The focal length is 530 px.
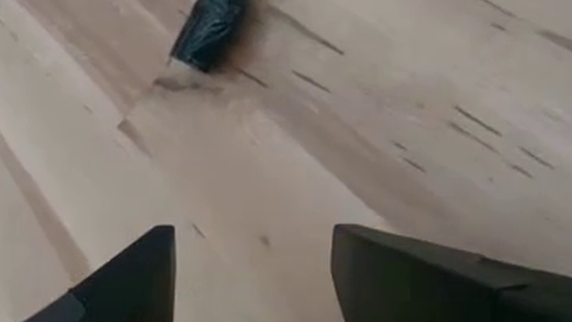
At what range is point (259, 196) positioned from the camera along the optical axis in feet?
0.588

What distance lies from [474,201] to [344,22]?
0.231 feet

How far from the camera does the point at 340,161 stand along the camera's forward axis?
17.2 centimetres

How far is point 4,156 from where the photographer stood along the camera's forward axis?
0.734 feet

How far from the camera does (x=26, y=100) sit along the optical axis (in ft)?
0.737

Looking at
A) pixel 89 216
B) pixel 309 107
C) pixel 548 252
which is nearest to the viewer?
pixel 548 252

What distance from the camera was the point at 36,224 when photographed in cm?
21.0

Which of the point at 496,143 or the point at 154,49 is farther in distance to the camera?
the point at 154,49

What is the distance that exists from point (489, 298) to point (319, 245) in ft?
0.342

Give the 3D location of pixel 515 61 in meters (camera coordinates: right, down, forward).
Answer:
(0.064, -0.028, 0.161)

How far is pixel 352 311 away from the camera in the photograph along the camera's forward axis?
9.5 centimetres

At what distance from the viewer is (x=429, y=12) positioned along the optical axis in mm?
172

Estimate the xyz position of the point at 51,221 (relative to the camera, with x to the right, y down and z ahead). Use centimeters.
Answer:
(-9.7, 2.5, 20.7)

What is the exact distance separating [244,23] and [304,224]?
77mm

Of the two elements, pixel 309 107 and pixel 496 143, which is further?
pixel 309 107

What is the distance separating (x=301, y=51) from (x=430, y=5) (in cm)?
4.2

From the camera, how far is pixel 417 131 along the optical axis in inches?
6.54
